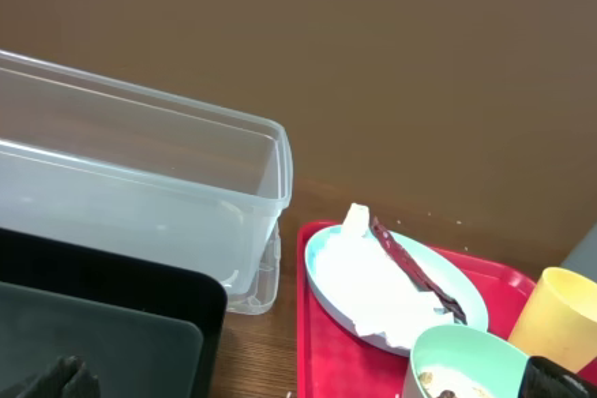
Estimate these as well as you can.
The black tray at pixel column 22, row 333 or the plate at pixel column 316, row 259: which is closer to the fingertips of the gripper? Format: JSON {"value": "black tray"}
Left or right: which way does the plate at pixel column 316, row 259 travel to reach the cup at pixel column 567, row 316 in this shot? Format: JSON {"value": "right"}
